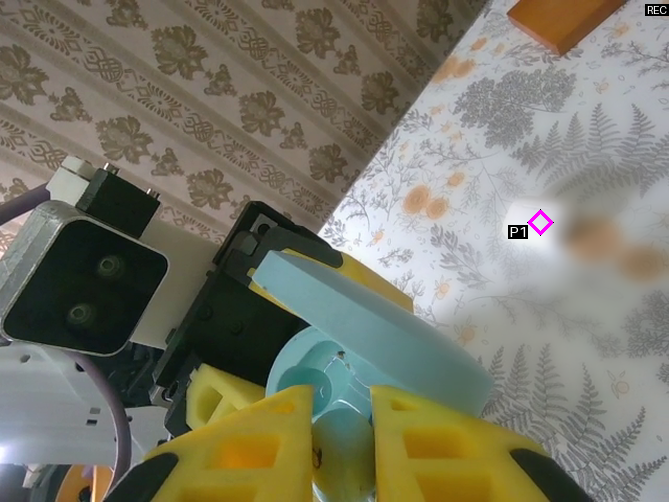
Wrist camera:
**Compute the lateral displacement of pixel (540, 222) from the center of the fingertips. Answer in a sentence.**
Lining my fingers up with pixel (540, 222) takes a sideways move of 17.2 centimeters to the right.

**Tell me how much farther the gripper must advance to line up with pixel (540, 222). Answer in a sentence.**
Along the tool axis, pixel (540, 222) sits beyond the tool tip by 25.0 centimeters.

